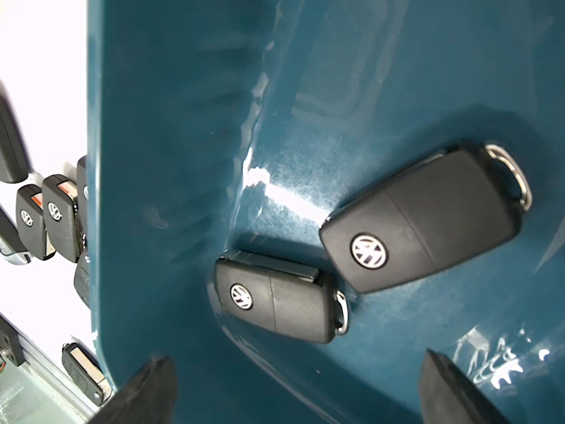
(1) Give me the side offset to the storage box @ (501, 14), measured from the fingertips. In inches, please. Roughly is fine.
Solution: 2 in right.
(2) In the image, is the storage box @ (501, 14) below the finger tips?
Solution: No.
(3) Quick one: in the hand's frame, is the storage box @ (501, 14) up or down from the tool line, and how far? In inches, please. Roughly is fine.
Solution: 3 in up.
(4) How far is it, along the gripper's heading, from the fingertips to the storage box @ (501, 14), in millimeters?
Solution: 41 mm.
